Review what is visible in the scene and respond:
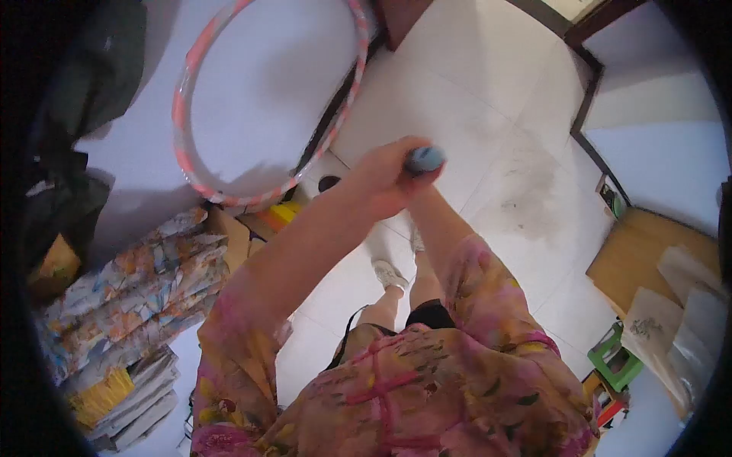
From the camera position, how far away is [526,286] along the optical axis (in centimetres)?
112.4

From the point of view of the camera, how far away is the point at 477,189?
1.02m

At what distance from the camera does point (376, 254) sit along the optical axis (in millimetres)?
1175

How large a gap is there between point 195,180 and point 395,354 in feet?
2.07

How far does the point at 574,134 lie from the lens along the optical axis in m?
0.85

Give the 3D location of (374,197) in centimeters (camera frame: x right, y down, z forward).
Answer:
(-0.5, -3.3, 20.5)

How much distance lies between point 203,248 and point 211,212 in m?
0.14

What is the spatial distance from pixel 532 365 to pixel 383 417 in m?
0.14

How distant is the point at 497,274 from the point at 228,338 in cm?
29.7

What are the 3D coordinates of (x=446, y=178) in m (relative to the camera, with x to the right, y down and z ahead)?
(0.303, -0.263, 1.031)

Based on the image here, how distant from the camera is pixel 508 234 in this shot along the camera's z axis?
1058 millimetres

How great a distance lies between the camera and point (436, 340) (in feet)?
0.78

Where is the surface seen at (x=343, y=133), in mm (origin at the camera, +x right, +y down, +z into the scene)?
(-173, -485, 1023)

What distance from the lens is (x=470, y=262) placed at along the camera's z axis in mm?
276

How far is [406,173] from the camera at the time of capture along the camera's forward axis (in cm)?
23.7

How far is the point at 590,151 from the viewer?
0.84 meters

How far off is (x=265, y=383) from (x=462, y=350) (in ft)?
0.65
